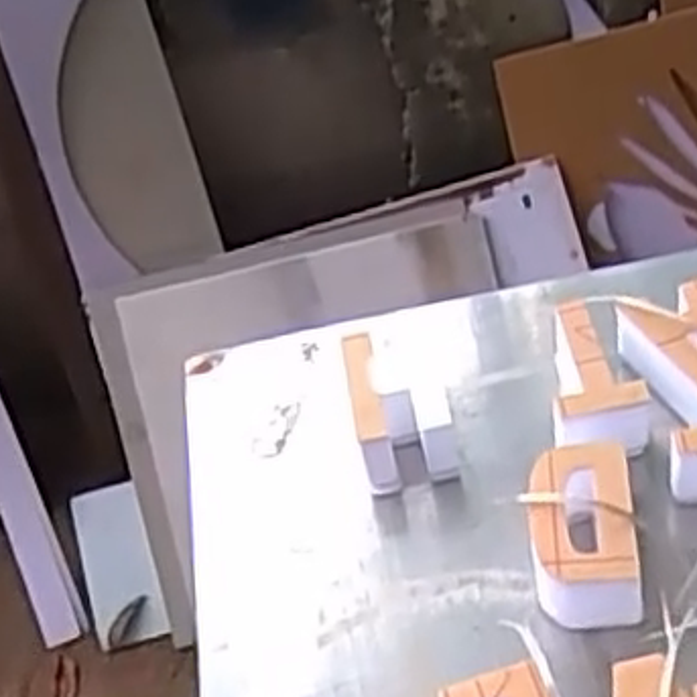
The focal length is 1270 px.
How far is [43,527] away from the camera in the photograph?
168.5cm

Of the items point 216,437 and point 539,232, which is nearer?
point 216,437

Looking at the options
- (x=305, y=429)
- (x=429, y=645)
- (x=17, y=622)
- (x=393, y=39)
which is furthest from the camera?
(x=17, y=622)

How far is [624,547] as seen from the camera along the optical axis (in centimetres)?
64.1

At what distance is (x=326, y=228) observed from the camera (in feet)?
5.082

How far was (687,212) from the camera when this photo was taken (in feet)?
5.344

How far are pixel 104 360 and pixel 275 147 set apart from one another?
32.7 centimetres

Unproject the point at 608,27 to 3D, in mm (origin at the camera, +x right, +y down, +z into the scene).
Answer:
(319, -393, 1513)

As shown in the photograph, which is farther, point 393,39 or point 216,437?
point 393,39

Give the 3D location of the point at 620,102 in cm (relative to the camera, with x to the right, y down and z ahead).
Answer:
(34.3, -30.9, 156.3)

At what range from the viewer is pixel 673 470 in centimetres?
69.3

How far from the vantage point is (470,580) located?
0.701 m

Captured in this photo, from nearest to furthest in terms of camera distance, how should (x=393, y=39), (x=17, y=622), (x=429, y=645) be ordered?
(x=429, y=645) < (x=393, y=39) < (x=17, y=622)

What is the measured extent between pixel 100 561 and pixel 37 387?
234mm

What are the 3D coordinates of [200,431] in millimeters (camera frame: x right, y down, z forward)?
(-91, 51, 812)

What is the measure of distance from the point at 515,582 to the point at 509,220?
92.8 centimetres

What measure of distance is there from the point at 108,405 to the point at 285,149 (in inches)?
14.76

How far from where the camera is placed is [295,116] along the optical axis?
1548mm

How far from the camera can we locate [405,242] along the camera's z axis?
1558 millimetres

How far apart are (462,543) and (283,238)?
87.1 cm

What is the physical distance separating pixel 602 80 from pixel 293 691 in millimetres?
1053

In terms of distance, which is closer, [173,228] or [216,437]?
[216,437]

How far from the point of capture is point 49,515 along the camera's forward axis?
169.4 centimetres
